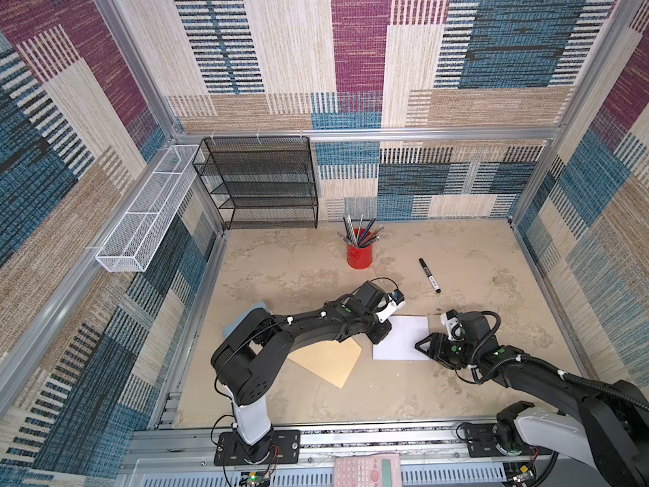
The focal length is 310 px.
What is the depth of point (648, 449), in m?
0.422
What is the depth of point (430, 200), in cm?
120.2
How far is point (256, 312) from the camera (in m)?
0.524
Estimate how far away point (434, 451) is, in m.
0.746
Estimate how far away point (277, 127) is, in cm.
94.9
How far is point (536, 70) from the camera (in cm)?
83.4
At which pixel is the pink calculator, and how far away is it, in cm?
(364, 470), 70.7 cm
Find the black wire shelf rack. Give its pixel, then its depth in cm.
(252, 182), 110.5 cm
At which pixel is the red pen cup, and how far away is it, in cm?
(359, 257), 103.6 cm
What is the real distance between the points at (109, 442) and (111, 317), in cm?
28.1
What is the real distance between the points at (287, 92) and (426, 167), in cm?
51.4
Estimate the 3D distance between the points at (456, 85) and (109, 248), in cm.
95.3
